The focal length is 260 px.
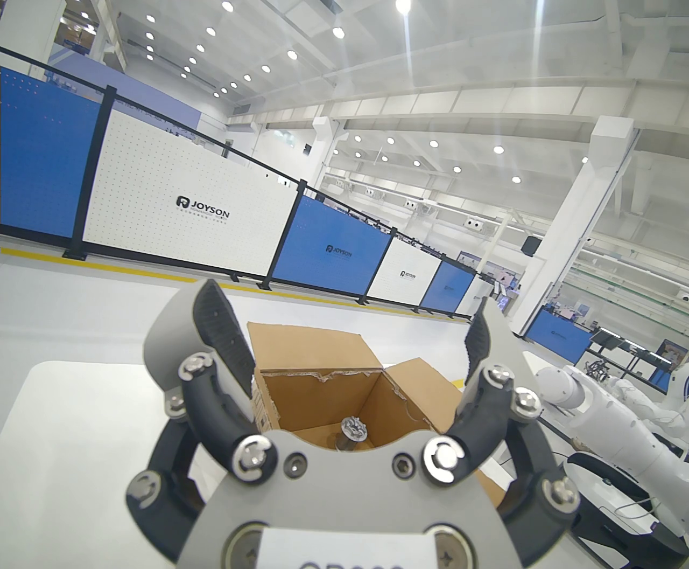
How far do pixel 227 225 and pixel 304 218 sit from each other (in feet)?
2.56

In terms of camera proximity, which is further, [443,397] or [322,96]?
[322,96]

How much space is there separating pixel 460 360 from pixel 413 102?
7891mm

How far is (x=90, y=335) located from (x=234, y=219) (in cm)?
141.6

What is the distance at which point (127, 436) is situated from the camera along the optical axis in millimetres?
382

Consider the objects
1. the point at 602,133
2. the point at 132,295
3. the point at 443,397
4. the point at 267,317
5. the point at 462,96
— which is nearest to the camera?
the point at 443,397

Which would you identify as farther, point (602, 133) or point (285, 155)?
point (285, 155)

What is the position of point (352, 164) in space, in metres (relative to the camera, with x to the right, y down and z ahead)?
(0.052, -4.628, 9.882)

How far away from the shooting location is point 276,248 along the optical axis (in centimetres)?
269.8

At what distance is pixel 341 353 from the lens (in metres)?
0.58

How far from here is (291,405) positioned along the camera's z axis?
49.9 cm

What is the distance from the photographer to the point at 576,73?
501.8 centimetres

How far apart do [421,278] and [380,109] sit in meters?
6.95

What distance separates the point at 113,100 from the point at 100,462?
2.21m

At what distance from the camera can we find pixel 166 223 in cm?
202.6

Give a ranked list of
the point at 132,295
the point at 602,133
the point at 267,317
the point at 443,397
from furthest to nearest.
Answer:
the point at 602,133 > the point at 267,317 > the point at 132,295 > the point at 443,397

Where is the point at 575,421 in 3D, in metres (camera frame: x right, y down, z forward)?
(0.439, 0.270, 0.473)

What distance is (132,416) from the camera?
41.4 centimetres

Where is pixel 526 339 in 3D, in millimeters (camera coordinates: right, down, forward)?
(4645, 1466, 6732)

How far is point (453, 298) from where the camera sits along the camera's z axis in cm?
521.9

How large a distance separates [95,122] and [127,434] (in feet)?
7.05

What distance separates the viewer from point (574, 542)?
119.1 cm

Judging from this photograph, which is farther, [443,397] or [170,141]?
[170,141]
